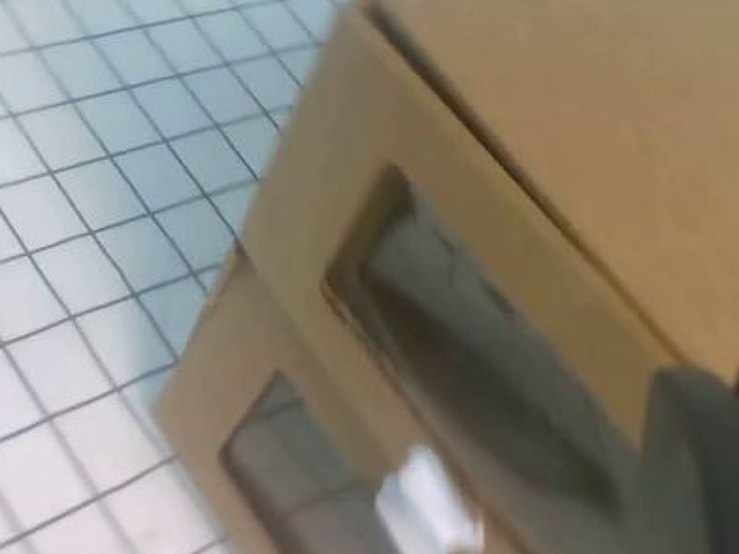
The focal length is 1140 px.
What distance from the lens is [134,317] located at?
0.625 m

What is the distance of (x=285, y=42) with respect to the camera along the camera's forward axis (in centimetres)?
83.0

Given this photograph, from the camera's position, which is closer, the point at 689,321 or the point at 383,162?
the point at 689,321

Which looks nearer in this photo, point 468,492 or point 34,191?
point 468,492

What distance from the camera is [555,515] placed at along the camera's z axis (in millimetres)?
380

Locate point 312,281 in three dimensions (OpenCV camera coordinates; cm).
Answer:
(-2.2, 0.2, 43.8)

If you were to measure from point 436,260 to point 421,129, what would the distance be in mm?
46

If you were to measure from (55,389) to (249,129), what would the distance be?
250mm

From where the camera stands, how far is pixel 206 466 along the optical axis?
1.826ft

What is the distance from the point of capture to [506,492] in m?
0.394

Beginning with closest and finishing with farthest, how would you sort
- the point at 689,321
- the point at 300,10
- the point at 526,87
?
the point at 689,321, the point at 526,87, the point at 300,10

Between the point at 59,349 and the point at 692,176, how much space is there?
35.0cm

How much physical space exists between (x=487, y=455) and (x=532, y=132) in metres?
0.111

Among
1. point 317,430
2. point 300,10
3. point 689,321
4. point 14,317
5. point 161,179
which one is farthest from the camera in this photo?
point 300,10

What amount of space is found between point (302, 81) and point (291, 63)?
19 mm

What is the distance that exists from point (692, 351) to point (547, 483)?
0.242 ft

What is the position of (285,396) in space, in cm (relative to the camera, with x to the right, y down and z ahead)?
(-3.6, 5.1, 48.5)

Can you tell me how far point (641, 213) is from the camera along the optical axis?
0.363 meters

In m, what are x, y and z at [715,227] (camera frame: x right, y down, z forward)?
(0.109, -0.016, 0.372)

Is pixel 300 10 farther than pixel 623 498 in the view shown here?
Yes

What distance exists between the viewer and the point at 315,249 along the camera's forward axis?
0.430m

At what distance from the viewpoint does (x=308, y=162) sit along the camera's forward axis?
0.415 meters

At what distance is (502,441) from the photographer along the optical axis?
0.388 meters
